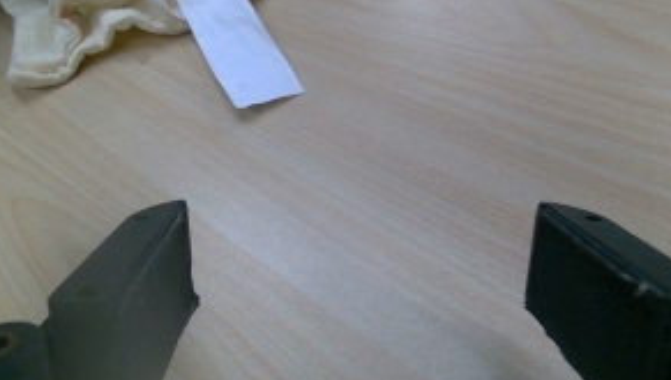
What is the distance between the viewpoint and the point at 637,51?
6.93 inches

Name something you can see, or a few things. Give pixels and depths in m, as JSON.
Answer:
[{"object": "label", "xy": [238, 33], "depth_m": 0.217}]

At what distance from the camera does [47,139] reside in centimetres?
20.2

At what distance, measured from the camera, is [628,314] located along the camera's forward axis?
0.071m

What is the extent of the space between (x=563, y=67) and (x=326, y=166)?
3.53 inches

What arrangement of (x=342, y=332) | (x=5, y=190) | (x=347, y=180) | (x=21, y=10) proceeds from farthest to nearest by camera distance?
(x=21, y=10), (x=5, y=190), (x=347, y=180), (x=342, y=332)

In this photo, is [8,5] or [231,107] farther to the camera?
[8,5]

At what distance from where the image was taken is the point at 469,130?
0.168m

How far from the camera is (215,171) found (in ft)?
0.577

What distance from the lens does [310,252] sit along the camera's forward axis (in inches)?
5.95

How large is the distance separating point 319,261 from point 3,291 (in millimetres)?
108

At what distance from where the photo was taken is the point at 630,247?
78 mm

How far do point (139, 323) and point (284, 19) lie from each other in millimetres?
179

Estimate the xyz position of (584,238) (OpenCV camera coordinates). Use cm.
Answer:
(4.0, 0.8, 8.2)

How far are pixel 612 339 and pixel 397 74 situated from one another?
133 mm

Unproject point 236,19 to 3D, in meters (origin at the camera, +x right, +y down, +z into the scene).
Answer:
(-0.044, -0.076, 0.222)

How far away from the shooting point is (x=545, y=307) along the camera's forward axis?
9.3cm

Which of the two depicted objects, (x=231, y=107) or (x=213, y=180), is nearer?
(x=213, y=180)
